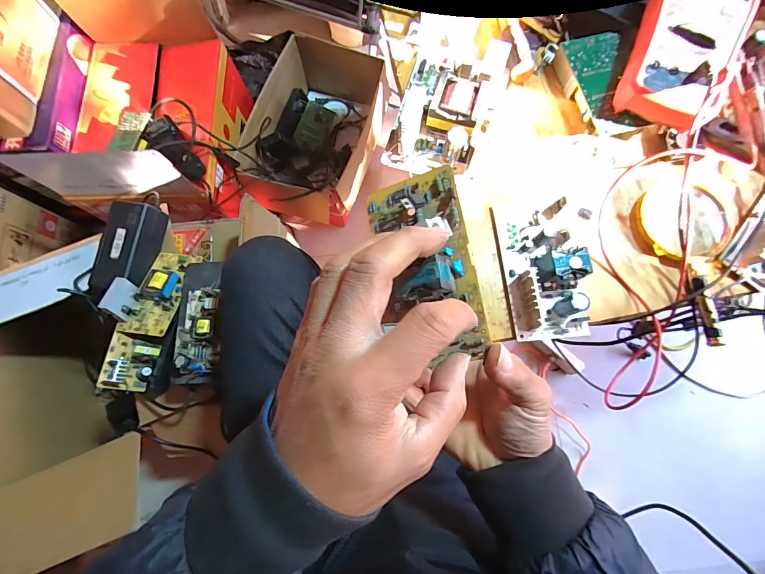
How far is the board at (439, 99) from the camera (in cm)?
39.7
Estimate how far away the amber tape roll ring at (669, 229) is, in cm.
37.5
